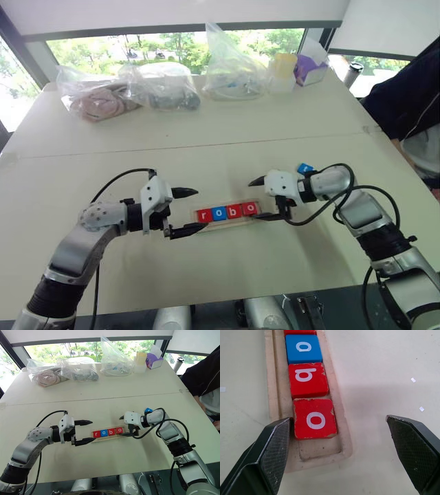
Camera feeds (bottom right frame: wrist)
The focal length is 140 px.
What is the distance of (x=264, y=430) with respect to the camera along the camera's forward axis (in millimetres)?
71

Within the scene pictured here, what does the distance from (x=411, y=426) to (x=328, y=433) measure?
5.2 cm

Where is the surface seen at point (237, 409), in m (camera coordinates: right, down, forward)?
(-0.073, -0.002, 0.109)

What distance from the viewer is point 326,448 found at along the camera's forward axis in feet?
0.34

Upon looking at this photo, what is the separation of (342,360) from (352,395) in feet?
0.14

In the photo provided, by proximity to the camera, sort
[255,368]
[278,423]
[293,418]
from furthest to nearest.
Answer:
1. [255,368]
2. [293,418]
3. [278,423]

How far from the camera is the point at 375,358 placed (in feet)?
0.50

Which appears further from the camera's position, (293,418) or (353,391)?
(353,391)

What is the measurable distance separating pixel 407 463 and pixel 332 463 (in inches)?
1.96

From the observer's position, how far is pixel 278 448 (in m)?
0.07

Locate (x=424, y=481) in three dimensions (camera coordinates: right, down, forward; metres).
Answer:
(0.046, 0.033, 0.064)

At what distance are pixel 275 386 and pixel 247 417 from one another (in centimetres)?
3.3

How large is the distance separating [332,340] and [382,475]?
14.2 centimetres

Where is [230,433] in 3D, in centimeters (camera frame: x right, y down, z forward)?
(-7.4, 1.6, 10.2)

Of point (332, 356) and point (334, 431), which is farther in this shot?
point (332, 356)

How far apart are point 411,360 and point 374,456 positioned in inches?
4.97

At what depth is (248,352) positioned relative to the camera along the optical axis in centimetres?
12.7

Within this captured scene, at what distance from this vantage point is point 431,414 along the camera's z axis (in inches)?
5.29

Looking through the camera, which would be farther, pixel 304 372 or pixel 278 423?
pixel 304 372

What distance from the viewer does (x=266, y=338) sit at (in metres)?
0.13

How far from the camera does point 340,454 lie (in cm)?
10.2

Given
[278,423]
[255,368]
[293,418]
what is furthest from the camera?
[255,368]

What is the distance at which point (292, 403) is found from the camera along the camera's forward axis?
0.362 ft
